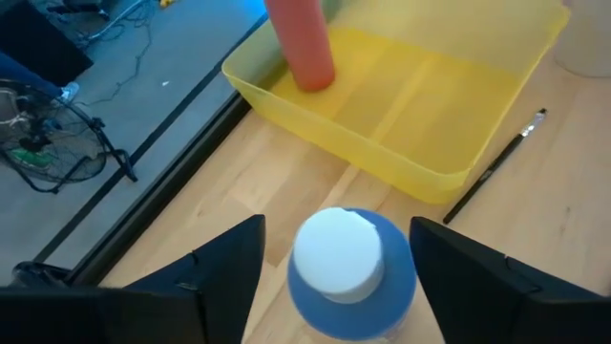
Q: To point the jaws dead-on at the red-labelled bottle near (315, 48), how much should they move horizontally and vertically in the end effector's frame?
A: 0.4 centimeters left, 6.9 centimeters up
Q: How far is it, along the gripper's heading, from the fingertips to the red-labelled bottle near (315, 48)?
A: 23.8 centimeters
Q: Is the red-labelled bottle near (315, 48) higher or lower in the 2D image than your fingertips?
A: Higher
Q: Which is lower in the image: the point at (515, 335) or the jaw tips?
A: The point at (515, 335)
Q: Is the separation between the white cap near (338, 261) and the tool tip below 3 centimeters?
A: Yep
